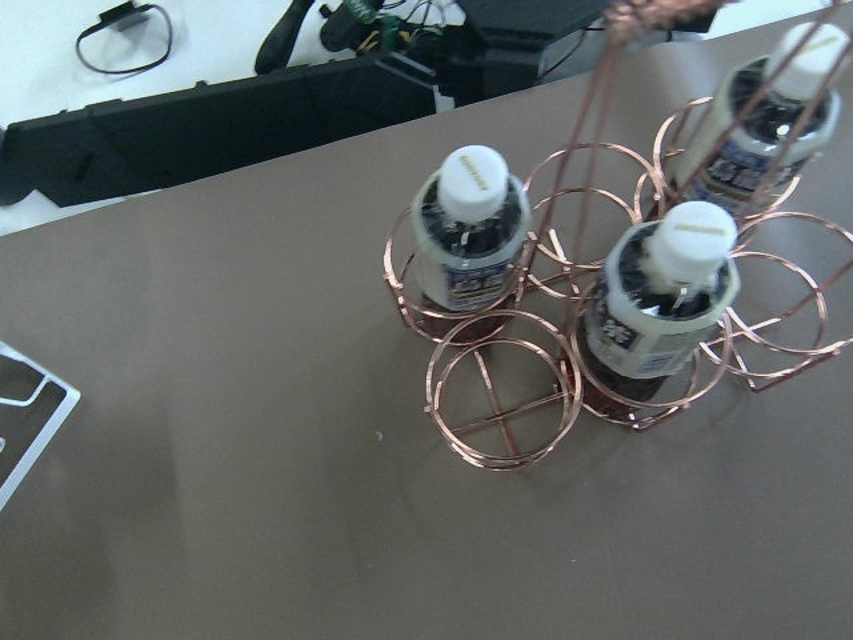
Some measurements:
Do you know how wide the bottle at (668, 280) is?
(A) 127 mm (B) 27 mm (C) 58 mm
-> (C)
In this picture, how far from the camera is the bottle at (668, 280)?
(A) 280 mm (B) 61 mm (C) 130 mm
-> (A)
